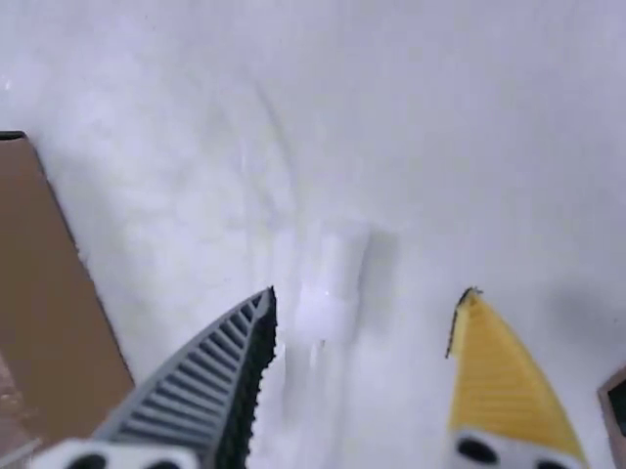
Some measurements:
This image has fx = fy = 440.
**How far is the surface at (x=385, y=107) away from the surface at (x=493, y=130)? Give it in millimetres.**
38 mm

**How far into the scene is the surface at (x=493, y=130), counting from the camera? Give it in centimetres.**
15.0 cm

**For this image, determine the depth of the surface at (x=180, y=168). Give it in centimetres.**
19.9 cm

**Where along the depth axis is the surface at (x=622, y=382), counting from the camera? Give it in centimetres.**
15.2 cm

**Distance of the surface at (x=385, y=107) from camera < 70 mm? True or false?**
false

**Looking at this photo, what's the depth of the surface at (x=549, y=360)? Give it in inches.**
6.4 in

